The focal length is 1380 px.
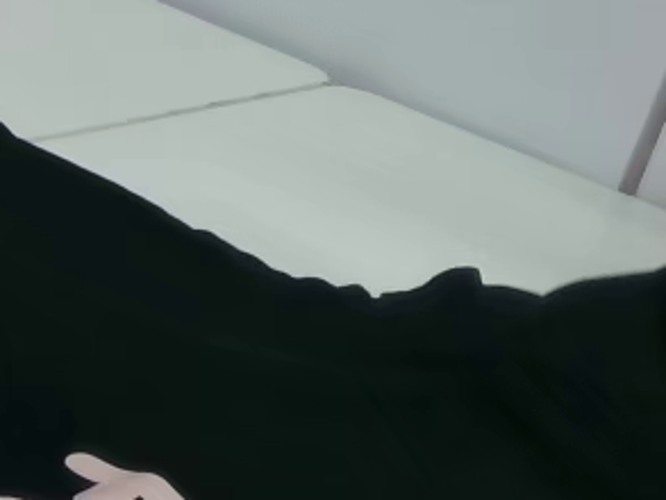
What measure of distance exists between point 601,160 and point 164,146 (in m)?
0.319

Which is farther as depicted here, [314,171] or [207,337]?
[314,171]

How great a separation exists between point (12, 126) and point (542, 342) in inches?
10.28

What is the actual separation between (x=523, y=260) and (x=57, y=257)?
0.264 meters

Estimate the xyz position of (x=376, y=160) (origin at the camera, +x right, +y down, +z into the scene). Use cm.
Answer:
(2.4, -5.0, 77.4)

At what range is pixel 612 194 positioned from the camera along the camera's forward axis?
863 millimetres

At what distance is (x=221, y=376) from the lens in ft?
1.530

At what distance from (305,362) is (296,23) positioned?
1.573 feet

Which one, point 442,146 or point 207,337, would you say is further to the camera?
point 442,146

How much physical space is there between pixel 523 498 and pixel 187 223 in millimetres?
203

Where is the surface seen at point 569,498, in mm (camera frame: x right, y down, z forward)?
(75, 79, 463)

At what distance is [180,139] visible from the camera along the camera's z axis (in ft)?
2.289

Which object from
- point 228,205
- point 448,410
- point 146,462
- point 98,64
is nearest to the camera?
point 146,462

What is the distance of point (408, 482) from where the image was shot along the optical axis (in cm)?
44.1

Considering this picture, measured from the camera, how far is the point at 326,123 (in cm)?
81.1

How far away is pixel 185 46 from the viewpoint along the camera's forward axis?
0.881 m

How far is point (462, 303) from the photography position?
0.578m

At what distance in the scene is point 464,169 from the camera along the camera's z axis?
2.676 feet

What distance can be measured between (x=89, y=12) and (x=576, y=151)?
322 millimetres

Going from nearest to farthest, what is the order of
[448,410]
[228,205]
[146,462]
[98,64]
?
[146,462] < [448,410] < [228,205] < [98,64]

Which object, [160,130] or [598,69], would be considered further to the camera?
[598,69]

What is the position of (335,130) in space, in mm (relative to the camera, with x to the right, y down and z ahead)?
(2, -69, 802)

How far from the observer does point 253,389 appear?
1.526 ft
